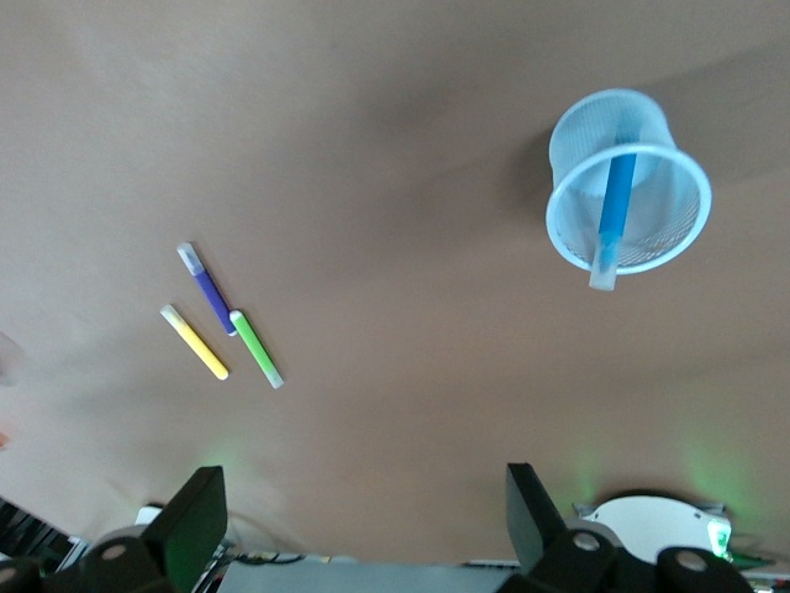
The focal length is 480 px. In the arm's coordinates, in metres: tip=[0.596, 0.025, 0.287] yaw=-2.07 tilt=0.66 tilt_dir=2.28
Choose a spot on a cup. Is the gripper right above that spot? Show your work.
Cup: pixel (580, 135)
Going straight down, the gripper lands at: (477, 137)
Offset right in the image: about 0.071 m
Offset up in the image: about 0.028 m
Image right, in the arm's axes = (cos(yaw), sin(yaw)) = (cos(-2.07), sin(-2.07)) = (-0.479, -0.878)
Image up, in the arm's axes = (-sin(yaw), cos(yaw)) = (0.878, -0.479)
Move = offset right * image right + offset up * image up = 0.071 * (-0.479, -0.878) + 0.028 * (0.878, -0.479) = (-0.009, -0.076) m
Target = tip + move = (0.596, 0.025) + (-0.009, -0.076) = (0.587, -0.051) m
Distance to move = sqrt((-0.009)^2 + (-0.076)^2) = 0.077 m
Lined up (within 0.02 m)? 0.077 >= 0.02, so no
